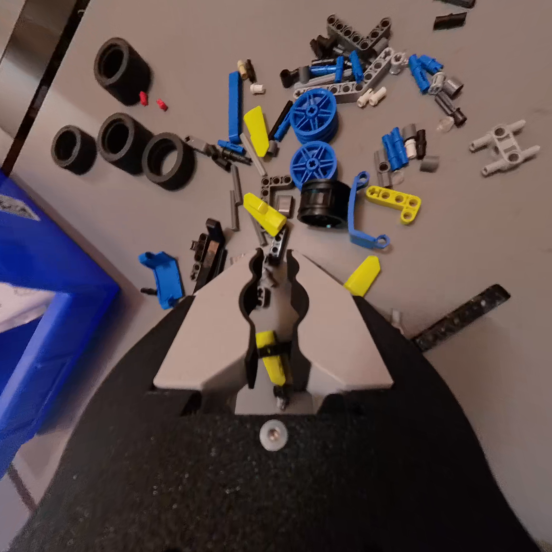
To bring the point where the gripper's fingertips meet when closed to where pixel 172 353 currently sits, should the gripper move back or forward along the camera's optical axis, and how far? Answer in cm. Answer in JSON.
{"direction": "back", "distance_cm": 8.1}

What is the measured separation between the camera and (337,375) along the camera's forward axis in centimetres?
6.6

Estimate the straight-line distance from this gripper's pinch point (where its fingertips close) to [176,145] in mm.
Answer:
123

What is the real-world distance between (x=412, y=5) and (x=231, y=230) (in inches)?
7.40

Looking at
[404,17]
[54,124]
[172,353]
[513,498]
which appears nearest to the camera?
[172,353]

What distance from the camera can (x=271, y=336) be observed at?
161mm

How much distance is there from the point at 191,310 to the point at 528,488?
7.54 inches

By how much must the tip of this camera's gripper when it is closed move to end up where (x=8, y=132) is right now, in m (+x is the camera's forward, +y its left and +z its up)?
(0.125, 0.320, 0.158)

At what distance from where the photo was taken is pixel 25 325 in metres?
0.25

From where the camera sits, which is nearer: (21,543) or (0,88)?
(21,543)

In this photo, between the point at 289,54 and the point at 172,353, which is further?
the point at 289,54

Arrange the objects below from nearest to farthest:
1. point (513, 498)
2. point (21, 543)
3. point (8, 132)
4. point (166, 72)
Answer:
1. point (21, 543)
2. point (513, 498)
3. point (166, 72)
4. point (8, 132)

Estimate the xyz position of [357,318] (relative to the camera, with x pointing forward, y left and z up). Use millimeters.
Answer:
(86, -30, -16)

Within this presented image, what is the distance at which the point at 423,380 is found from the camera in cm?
6.5

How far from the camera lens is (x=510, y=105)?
13.1 centimetres

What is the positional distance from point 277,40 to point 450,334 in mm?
239

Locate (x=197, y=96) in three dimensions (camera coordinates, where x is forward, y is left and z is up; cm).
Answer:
(19.7, 6.7, 15.3)

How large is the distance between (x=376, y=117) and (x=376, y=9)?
0.07 meters

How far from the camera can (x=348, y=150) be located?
15.7 cm

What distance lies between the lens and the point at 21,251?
164 millimetres

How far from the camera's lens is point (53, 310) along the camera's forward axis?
161mm

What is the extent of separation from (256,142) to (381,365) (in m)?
0.17

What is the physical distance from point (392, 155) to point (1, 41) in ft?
1.62

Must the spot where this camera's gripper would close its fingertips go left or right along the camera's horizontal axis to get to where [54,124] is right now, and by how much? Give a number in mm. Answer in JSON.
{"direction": "left", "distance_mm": 241}

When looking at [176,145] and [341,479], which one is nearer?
[341,479]

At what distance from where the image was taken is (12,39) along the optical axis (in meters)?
0.28

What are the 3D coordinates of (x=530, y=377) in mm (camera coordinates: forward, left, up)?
(122, -134, -54)
